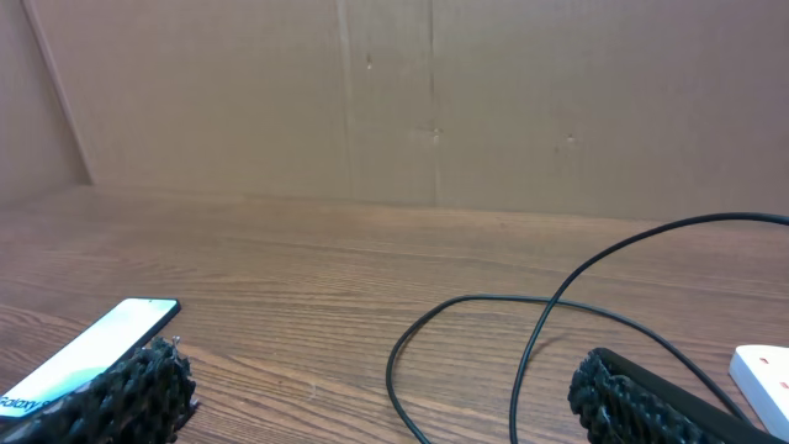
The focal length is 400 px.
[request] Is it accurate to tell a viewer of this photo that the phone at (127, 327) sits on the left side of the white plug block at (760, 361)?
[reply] Yes
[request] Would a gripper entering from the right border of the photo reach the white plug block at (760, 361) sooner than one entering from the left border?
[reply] Yes
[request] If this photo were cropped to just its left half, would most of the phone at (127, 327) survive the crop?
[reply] Yes
